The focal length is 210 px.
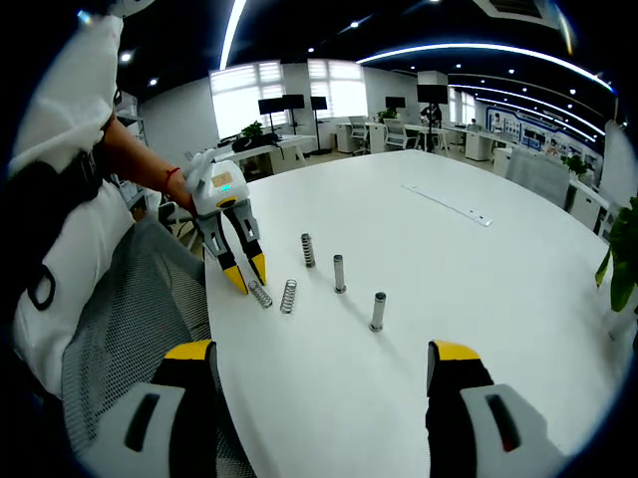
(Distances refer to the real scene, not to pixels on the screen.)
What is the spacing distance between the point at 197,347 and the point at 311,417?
0.480 ft

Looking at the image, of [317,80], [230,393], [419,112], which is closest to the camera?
[230,393]

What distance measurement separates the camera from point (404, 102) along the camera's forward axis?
461.2 centimetres

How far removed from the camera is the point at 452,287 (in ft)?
0.880

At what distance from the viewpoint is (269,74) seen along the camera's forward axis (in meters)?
3.344

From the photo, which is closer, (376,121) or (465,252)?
(465,252)

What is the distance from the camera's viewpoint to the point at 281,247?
40.3 cm

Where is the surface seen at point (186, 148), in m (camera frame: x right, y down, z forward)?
(-2.820, -2.035, 3.352)

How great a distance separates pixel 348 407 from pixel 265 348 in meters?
0.121

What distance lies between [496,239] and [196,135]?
15.747 ft

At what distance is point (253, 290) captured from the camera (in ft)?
0.993

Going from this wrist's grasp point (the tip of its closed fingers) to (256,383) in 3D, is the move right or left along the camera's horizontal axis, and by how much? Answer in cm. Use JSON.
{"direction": "left", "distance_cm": 7.7}

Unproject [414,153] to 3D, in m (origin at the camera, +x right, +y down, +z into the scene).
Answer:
(0.527, -0.536, 1.048)

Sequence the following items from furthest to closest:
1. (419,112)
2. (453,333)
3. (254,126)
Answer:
1. (419,112)
2. (254,126)
3. (453,333)

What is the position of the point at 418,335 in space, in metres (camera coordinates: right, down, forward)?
(0.115, 0.106, 0.219)

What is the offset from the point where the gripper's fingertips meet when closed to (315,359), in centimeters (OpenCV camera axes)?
(-1.2, 6.5, 8.6)

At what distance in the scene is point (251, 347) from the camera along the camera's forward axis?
23.0cm

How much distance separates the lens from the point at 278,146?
2.058 metres

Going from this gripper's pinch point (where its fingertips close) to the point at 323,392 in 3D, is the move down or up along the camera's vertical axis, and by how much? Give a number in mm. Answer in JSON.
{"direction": "down", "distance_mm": 89}

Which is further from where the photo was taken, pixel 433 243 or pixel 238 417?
pixel 433 243

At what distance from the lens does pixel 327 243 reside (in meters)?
0.396

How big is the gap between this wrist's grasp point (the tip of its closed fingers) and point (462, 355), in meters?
0.081

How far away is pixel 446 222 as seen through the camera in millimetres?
414

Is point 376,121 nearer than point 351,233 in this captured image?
No

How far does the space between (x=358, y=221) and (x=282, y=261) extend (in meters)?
0.190

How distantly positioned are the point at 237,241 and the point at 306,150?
15.781 feet

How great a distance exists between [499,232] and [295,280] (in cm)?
46.4
